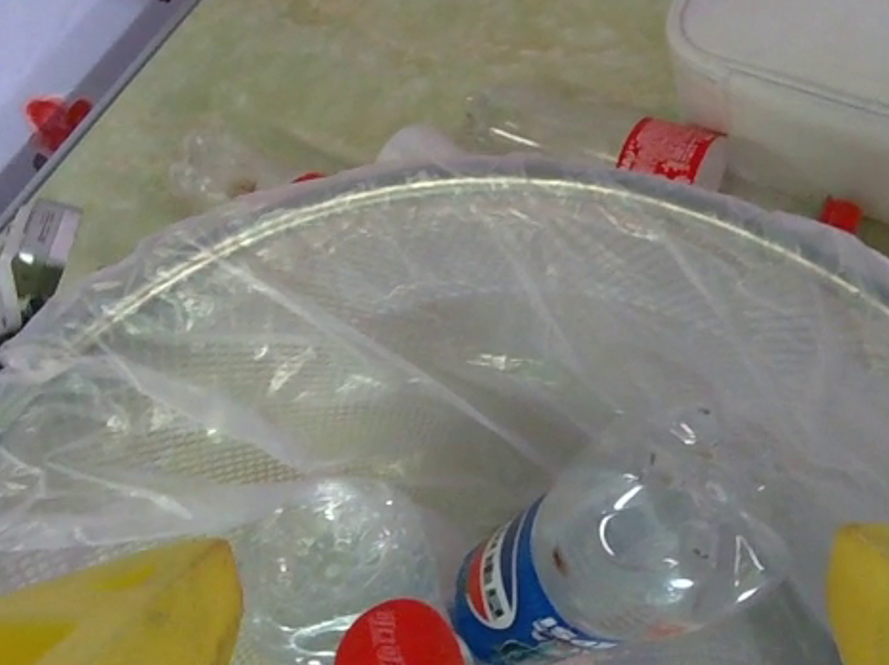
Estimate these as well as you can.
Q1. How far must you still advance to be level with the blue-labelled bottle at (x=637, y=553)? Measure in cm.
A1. 8.6 cm

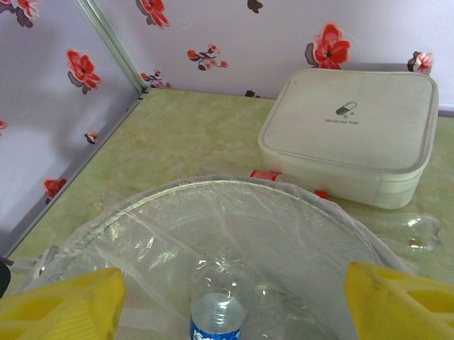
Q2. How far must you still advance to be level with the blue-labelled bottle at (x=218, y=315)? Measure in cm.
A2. 12.1 cm

